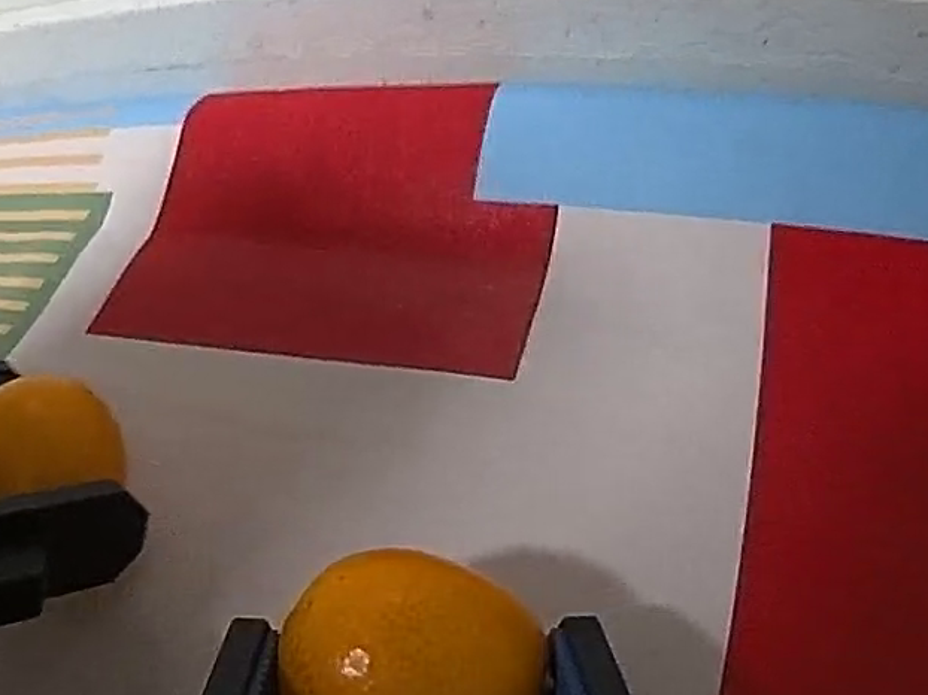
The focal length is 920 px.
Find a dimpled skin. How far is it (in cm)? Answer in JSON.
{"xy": [411, 664], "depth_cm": 10.3}
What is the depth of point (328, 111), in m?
0.231
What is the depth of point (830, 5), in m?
0.181
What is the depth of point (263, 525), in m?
0.166
